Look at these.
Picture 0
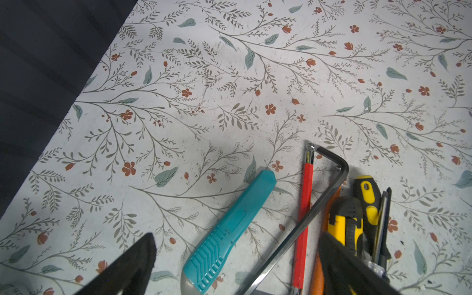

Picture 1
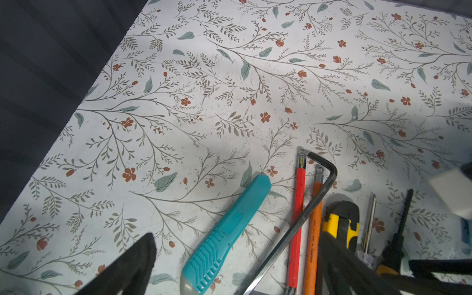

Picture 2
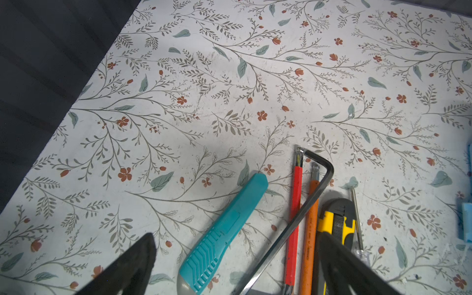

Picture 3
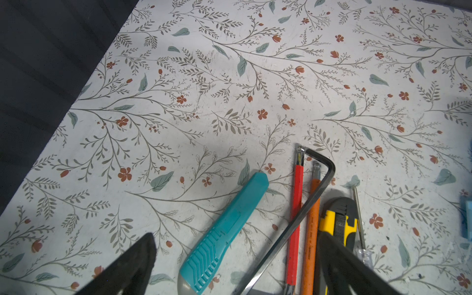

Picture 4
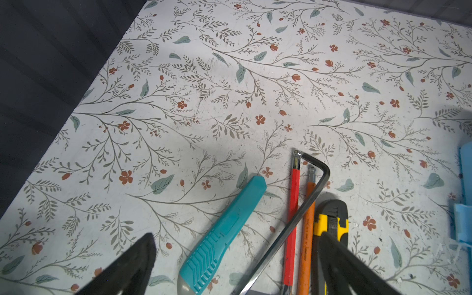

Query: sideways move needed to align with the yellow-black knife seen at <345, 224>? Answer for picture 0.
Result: Best guess: 4.6 inches to the right.
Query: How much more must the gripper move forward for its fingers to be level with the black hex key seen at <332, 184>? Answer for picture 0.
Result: Approx. 3.7 inches.
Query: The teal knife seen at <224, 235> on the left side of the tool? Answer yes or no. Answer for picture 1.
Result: yes
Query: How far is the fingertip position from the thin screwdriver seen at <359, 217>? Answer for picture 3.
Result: It measures 7.7 inches.
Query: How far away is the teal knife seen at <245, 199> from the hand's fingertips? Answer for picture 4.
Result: 4.8 inches.
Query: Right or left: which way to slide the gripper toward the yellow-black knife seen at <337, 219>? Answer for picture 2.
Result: Right for the yellow-black knife seen at <337, 219>.
